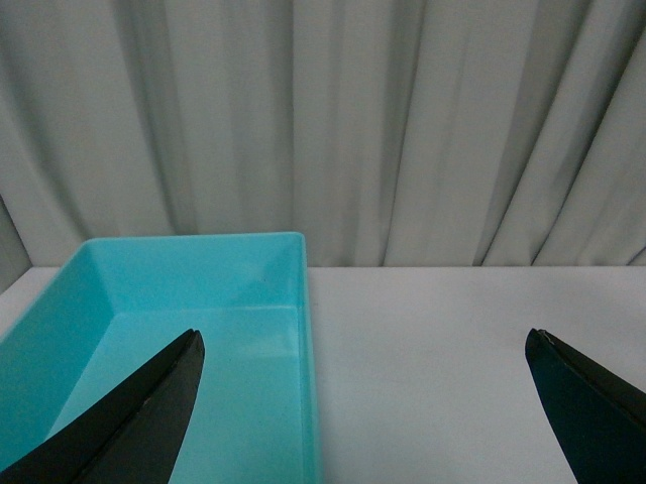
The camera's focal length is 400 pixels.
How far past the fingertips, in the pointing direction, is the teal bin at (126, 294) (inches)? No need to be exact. 12 inches.
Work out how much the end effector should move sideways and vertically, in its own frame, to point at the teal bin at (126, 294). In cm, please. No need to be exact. Left 24 centimetres; down 21 centimetres.
